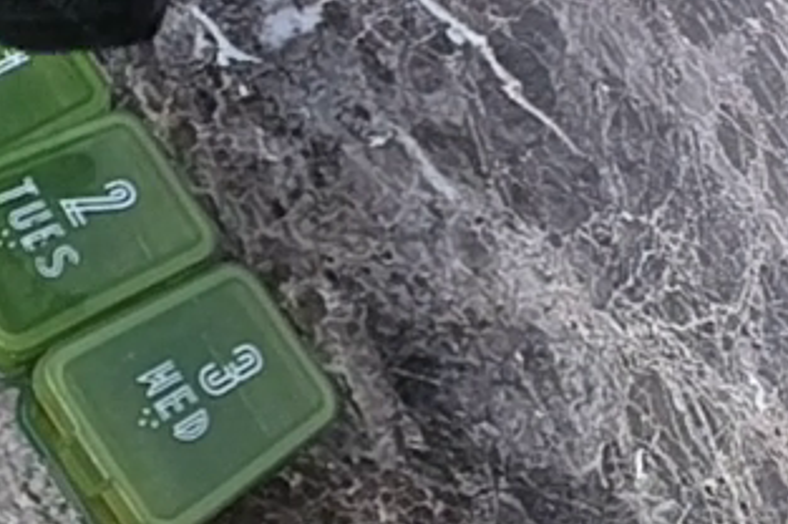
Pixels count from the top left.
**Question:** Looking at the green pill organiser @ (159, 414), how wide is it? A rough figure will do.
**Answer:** 28 millimetres or so.

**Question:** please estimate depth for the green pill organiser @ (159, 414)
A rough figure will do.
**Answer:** Depth: 106 millimetres.

